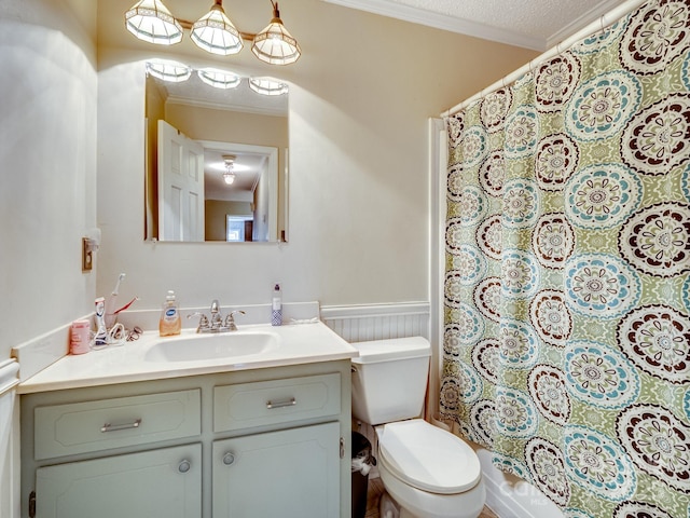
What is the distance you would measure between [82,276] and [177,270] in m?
0.33

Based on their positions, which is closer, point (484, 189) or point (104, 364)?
point (104, 364)

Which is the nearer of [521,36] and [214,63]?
[214,63]

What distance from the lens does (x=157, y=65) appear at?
145 centimetres

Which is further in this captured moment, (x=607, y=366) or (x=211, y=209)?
(x=211, y=209)

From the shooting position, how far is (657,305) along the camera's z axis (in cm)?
93

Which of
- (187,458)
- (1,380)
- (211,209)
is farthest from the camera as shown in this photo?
(211,209)

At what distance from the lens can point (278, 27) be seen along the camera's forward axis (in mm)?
1400

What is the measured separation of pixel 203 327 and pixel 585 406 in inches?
57.3

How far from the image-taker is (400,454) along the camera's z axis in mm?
1313

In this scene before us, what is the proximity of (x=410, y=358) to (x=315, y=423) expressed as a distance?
0.58 meters

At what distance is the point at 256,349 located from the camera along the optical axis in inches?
55.4

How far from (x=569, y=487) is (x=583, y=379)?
0.40m

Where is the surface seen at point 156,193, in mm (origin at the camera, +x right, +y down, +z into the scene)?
(-821, -285, 1455)

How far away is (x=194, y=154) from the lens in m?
1.50

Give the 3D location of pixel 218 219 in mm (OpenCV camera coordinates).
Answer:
(-579, -180, 1522)

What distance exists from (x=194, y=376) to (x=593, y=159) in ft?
4.73

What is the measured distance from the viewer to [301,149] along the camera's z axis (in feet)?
5.34

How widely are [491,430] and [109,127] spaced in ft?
6.94

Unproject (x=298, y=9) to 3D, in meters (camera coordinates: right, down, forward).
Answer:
(-0.23, -1.21, 1.62)

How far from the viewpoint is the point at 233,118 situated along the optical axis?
1.55m

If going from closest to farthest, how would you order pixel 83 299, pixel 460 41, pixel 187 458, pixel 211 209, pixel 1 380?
pixel 1 380 < pixel 187 458 < pixel 83 299 < pixel 211 209 < pixel 460 41

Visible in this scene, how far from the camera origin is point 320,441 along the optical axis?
1147mm
